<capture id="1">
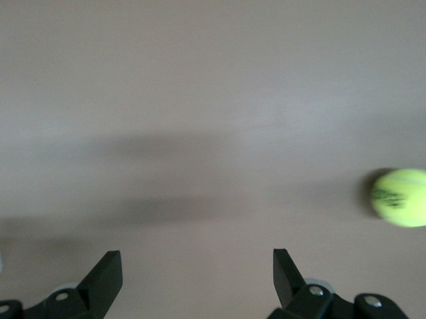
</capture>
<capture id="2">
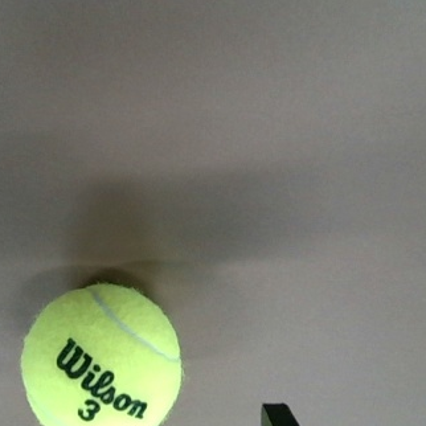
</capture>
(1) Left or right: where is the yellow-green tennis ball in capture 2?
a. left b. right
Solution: a
